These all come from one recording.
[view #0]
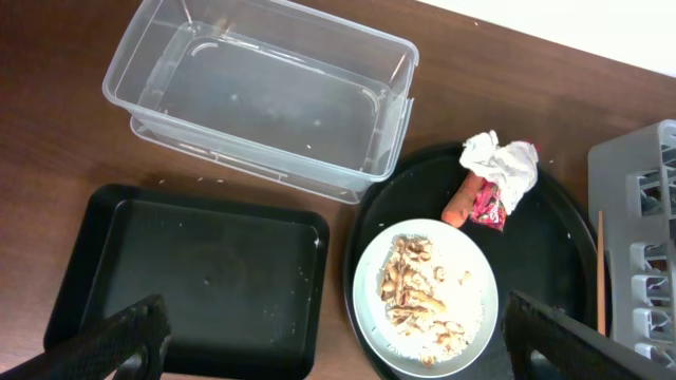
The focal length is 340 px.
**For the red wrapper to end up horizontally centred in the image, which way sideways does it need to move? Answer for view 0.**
Left.

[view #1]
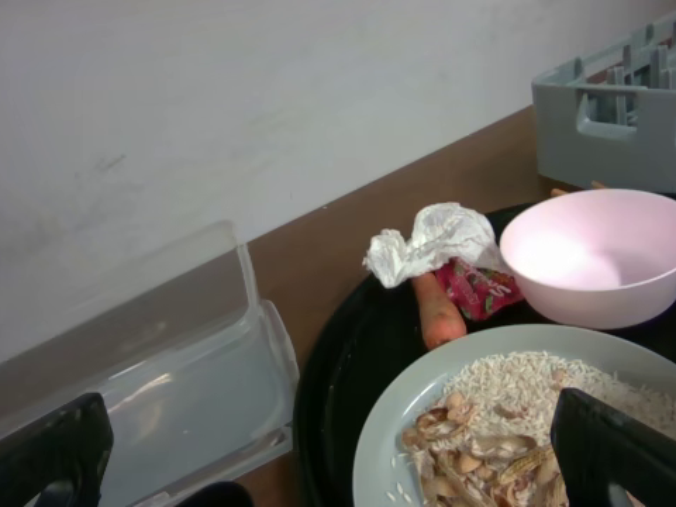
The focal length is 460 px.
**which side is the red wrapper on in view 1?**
Right.

